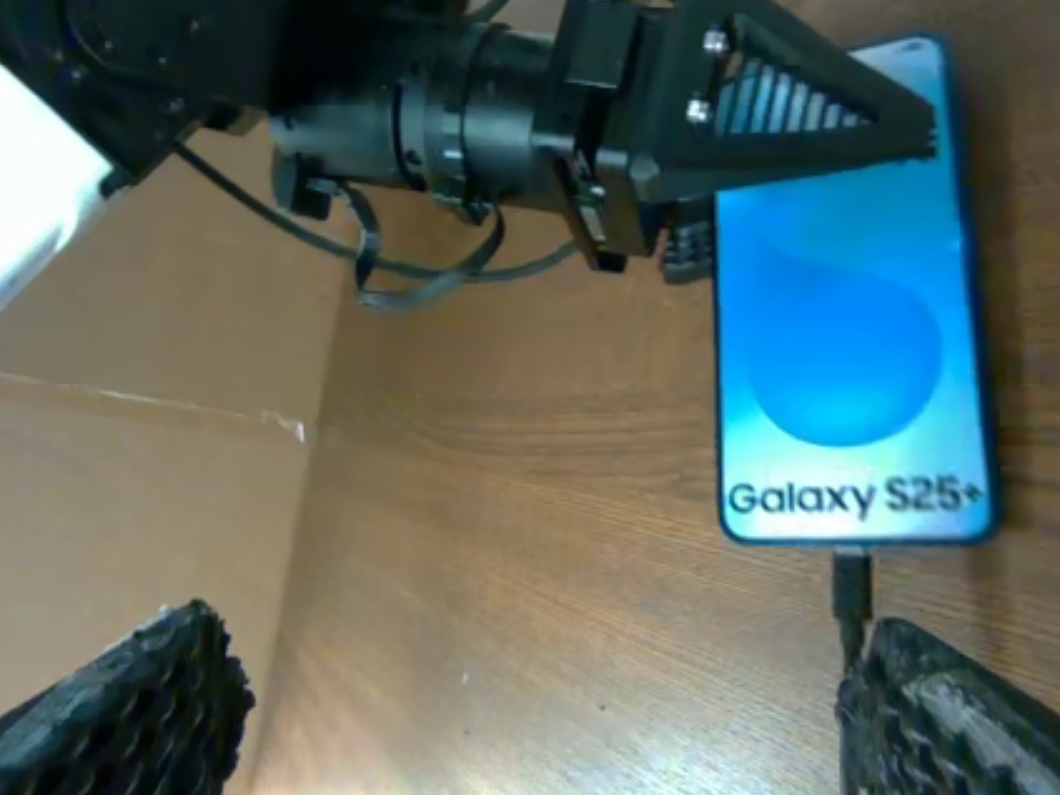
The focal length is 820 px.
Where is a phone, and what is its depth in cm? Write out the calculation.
Pixel: (855, 420)
Endpoints: (718, 295), (976, 290)
Span in the image = √((976 − 718)² + (295 − 290)²) = 258 px
Physical span ≈ 7.6 cm
Distance from the camera = focal length × physical span / span in the image = 820 × 7.6 / 258 = 24.2 cm
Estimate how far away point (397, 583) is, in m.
0.596
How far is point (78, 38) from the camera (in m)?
0.215
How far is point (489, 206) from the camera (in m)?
0.280
